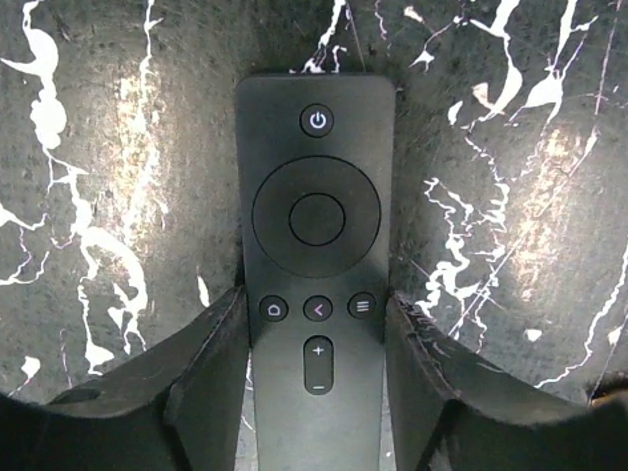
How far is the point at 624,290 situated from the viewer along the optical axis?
15.6 cm

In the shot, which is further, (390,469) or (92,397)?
(390,469)

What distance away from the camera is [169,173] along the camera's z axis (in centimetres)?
13.8

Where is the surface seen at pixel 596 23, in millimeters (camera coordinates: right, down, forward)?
(71, -53, 128)

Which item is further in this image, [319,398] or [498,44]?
[319,398]

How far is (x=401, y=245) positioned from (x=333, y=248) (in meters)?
0.025

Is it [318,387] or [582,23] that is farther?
[318,387]

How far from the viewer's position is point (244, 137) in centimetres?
12.4

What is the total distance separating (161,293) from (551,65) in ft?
0.402

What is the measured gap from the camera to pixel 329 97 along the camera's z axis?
121 millimetres

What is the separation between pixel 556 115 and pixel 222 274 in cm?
10.1

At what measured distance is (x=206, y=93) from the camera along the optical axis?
13.1cm

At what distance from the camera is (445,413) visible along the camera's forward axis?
7.4cm

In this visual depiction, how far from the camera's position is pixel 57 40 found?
12.5cm

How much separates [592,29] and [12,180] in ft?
0.507

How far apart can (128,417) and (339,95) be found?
8.6cm

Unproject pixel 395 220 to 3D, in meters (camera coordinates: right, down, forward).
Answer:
(0.023, -0.004, 0.145)

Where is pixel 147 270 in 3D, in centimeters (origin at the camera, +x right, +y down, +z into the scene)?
(-4.7, 1.0, 14.8)

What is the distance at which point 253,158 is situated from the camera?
0.126 metres

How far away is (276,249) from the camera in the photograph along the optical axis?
133 millimetres

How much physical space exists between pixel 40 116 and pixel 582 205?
148mm

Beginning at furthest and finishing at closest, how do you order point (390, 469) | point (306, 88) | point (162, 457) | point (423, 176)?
1. point (390, 469)
2. point (423, 176)
3. point (306, 88)
4. point (162, 457)

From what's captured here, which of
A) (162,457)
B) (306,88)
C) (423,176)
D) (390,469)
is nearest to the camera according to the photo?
(162,457)
